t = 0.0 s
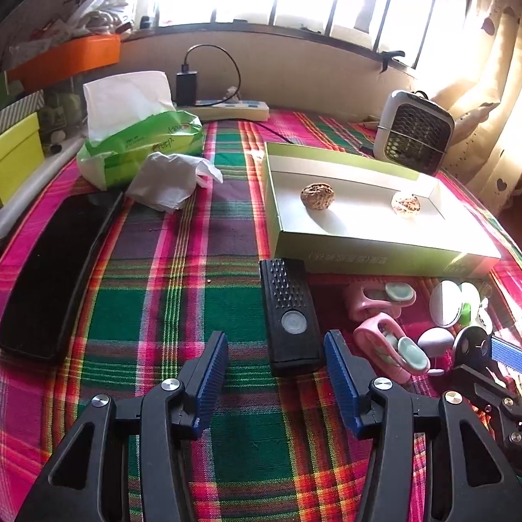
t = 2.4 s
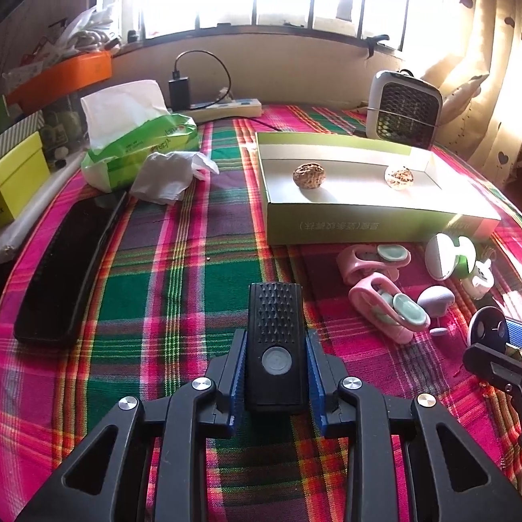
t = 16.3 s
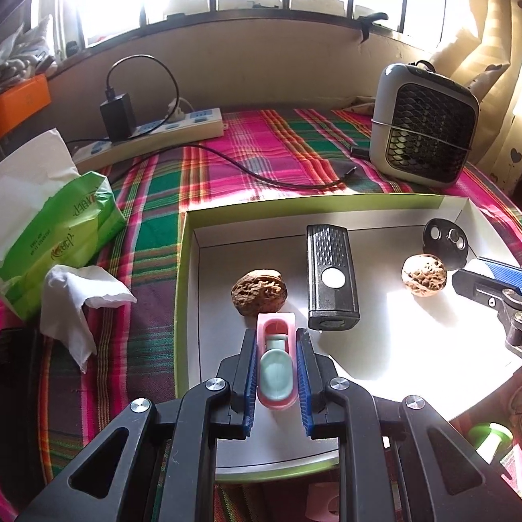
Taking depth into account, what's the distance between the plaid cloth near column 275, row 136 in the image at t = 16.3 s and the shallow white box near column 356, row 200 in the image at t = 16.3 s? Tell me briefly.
199 mm or so.
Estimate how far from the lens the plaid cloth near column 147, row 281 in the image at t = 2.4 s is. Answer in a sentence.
The plaid cloth near column 147, row 281 in the image at t = 2.4 s sits about 150 mm away.
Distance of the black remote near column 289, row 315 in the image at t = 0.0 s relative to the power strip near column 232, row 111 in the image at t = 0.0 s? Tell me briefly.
Looks like 395 mm.
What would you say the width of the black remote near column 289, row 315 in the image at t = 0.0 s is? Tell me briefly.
25 mm
